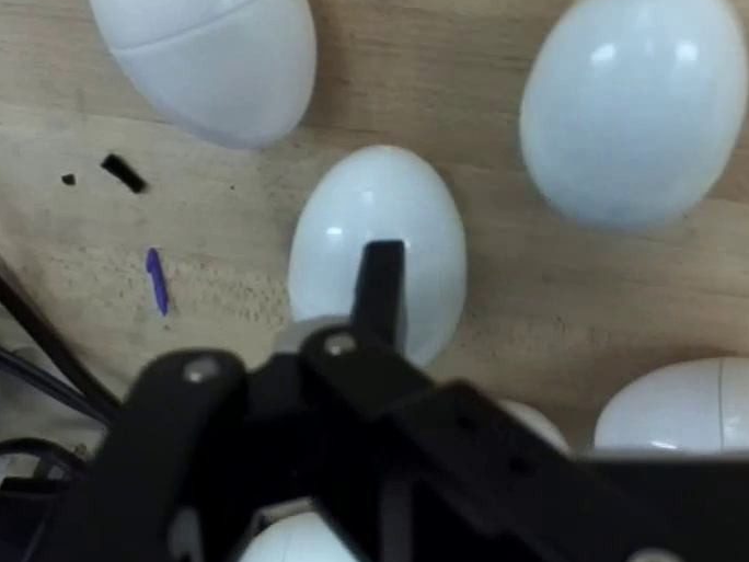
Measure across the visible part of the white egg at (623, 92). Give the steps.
Physical size ~ 4.1 cm
Endpoints: (536, 60), (737, 135)
Size in the image = sqrt((737 - 536)**2 + (135 - 60)**2) = 215 px
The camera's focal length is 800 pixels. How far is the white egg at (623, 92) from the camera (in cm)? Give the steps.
Distance from the camera = focal length * physical size / size in the image = 800 * 4.1 / 215 = 15.3 cm
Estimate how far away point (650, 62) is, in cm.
14.3
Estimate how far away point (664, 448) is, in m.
0.200
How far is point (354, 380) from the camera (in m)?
0.107
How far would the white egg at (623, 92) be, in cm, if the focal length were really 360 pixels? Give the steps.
Distance from the camera = focal length * physical size / size in the image = 360 * 4.1 / 215 = 6.9 cm
